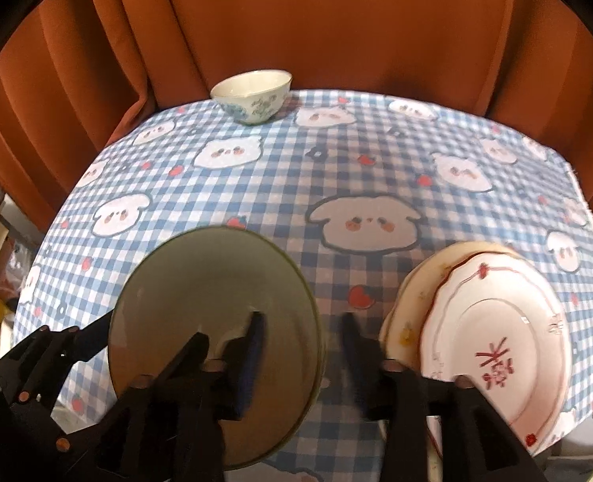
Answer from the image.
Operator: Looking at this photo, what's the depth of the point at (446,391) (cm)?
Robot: 6.1
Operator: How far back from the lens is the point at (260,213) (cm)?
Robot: 25.5
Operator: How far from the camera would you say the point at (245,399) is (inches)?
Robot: 2.8
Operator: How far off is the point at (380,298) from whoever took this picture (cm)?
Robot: 19.6
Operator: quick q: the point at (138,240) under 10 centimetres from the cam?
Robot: no
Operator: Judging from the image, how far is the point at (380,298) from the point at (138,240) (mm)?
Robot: 273
